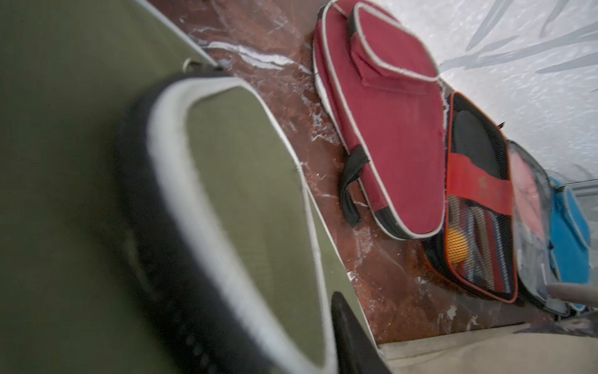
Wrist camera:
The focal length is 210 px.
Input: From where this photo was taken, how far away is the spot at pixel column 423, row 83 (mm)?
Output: 266
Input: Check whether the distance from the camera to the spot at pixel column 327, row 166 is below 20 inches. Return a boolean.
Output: True
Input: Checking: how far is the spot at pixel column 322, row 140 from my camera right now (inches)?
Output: 9
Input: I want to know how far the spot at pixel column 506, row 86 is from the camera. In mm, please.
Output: 411
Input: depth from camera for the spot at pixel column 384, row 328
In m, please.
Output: 0.22
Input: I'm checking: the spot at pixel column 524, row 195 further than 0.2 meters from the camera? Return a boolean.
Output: True
